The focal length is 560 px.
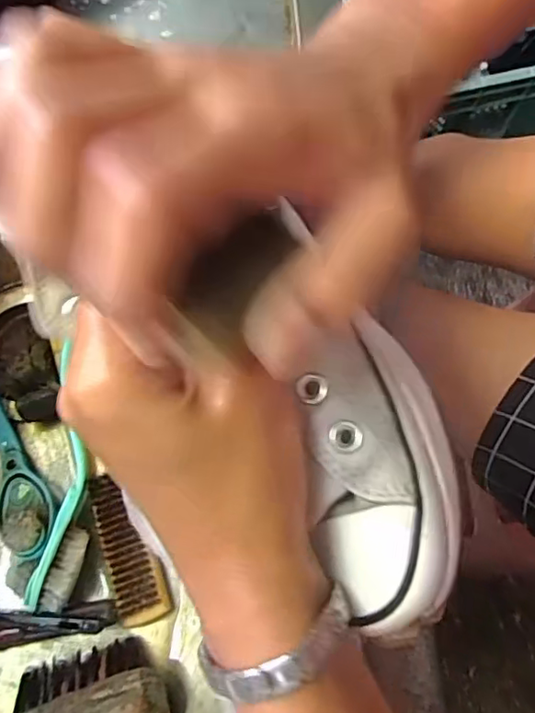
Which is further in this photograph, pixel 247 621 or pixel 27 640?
pixel 27 640

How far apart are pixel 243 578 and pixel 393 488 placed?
6.0cm

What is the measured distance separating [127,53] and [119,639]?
339mm

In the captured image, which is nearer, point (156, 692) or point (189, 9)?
point (156, 692)

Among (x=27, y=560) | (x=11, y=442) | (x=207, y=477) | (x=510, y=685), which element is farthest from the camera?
(x=510, y=685)

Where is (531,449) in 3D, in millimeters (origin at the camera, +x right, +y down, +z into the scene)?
(184, 65, 397)

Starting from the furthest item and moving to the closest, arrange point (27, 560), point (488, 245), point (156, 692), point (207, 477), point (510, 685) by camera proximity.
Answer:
point (510, 685) → point (488, 245) → point (27, 560) → point (156, 692) → point (207, 477)

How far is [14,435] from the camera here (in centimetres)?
39.4

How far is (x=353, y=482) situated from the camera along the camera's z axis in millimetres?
199

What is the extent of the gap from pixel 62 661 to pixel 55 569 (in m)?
0.06

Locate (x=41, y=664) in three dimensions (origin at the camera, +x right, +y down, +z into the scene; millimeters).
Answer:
(-140, 191, 346)

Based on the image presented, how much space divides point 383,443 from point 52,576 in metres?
0.25

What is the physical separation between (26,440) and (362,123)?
332 mm

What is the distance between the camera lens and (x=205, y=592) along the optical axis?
18.2 centimetres

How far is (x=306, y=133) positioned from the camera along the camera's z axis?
152 mm

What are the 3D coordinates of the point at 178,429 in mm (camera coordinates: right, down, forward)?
(-27, 22, 168)

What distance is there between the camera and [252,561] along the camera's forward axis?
176 mm

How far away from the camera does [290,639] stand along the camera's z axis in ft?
0.56

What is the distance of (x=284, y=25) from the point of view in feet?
1.18

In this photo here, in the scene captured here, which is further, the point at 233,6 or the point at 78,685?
the point at 233,6

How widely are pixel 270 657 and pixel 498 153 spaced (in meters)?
0.49

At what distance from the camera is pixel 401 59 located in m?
0.19

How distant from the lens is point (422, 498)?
7.76 inches
